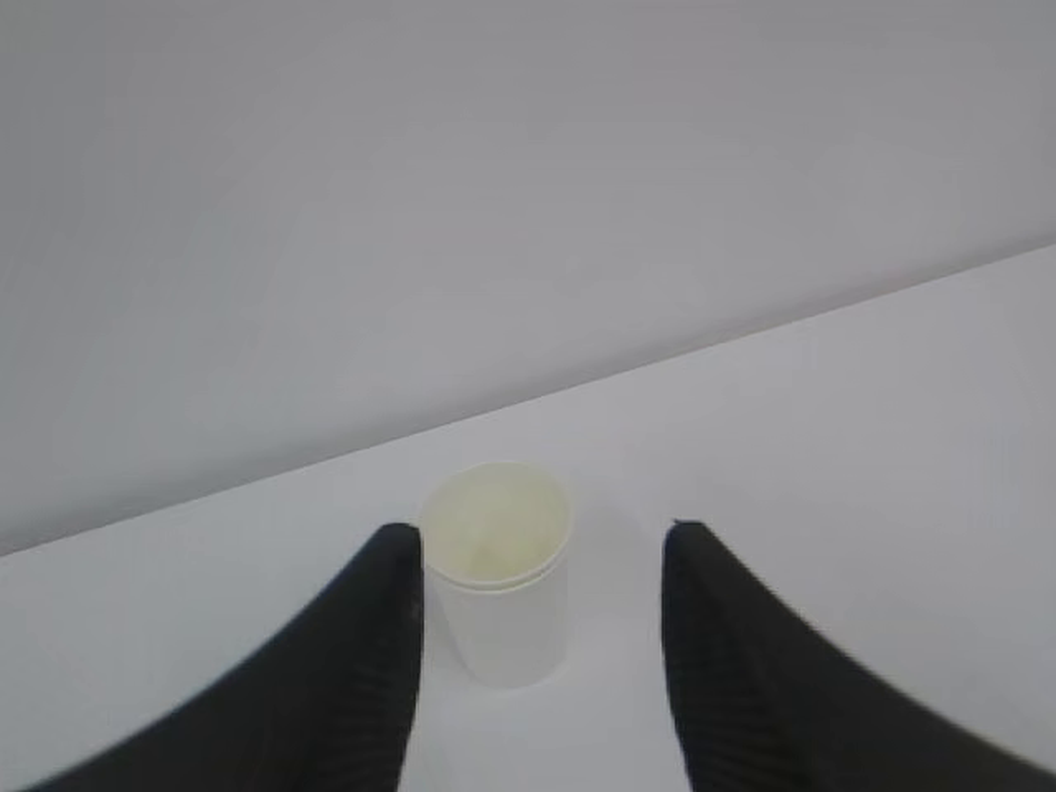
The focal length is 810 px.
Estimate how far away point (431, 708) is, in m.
0.375
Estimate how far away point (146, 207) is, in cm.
41.0
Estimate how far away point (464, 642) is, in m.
0.364
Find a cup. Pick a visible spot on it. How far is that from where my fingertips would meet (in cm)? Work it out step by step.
Where the fingertips would meet: at (543, 582), depth: about 12.0 cm
Cup: at (497, 520), depth: about 38.2 cm
Forward = object depth - fingertip depth = 38.2 - 12.0 = 26.2 cm
Right of the fingertips: about -1.7 cm
Down from the fingertips: about 4.0 cm
Straight-line distance = sqrt(forward^2 + right^2 + down^2) = sqrt(26.2^2 + (-1.7)^2 + 4.0^2) = 26.6 cm
